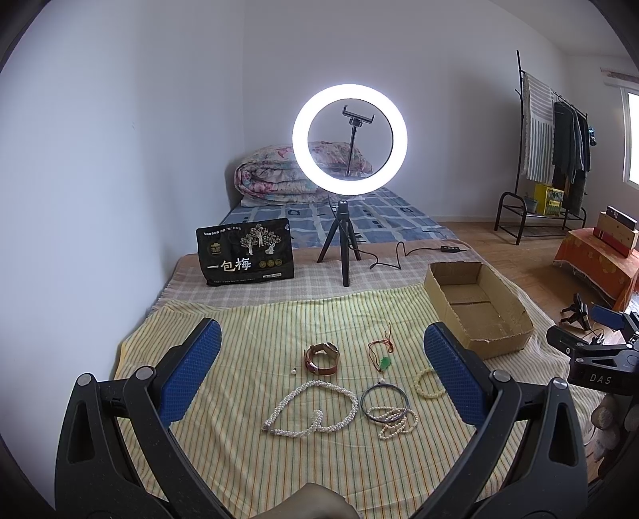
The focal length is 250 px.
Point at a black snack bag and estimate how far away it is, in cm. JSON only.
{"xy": [247, 252], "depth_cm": 57.7}
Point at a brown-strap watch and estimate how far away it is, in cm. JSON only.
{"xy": [322, 358], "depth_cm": 38.6}
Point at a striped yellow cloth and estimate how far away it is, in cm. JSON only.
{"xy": [248, 351], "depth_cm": 39.1}
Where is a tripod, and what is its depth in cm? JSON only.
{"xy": [346, 224], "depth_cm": 59.8}
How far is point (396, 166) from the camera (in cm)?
52.4
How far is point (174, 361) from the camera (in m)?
0.072
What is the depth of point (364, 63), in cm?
136.1
